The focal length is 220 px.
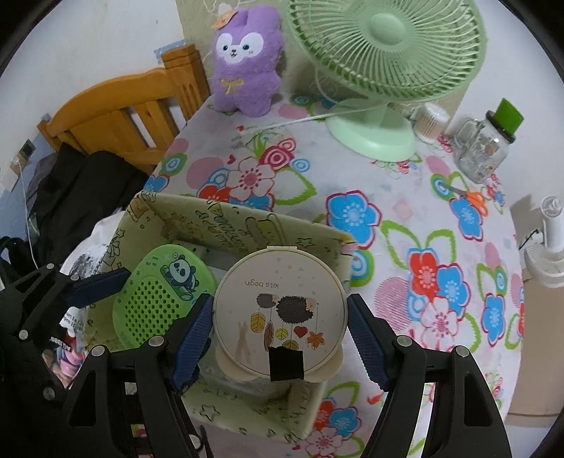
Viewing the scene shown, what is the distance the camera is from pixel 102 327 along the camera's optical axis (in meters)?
0.135

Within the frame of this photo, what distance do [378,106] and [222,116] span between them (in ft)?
0.924

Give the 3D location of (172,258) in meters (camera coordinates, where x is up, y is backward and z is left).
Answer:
(-0.012, -0.135, 0.073)

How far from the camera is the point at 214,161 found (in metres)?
0.307

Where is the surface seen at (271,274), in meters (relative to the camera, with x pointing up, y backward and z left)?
(-0.018, -0.118, 0.004)

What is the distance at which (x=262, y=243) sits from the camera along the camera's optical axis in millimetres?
184

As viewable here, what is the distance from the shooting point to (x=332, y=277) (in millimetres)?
117

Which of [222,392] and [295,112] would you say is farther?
[295,112]

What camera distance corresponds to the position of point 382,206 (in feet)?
0.875

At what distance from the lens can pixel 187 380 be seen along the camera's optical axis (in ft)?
0.228

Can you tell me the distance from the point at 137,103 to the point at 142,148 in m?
0.220

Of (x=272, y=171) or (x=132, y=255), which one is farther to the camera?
(x=272, y=171)

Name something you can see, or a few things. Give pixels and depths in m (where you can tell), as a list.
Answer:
- green desk fan (384,53)
- purple plush toy (247,60): 0.258 m
- green lid (509,117)
- round cream case (279,312): 0.109 m
- cotton swab tub (432,122): 0.282 m

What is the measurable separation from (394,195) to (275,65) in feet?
0.969

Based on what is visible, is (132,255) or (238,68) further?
(238,68)

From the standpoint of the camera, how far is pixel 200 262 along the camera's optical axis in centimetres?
13.3

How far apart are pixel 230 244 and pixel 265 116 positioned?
276 mm

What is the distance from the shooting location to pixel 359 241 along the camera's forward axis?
248 mm
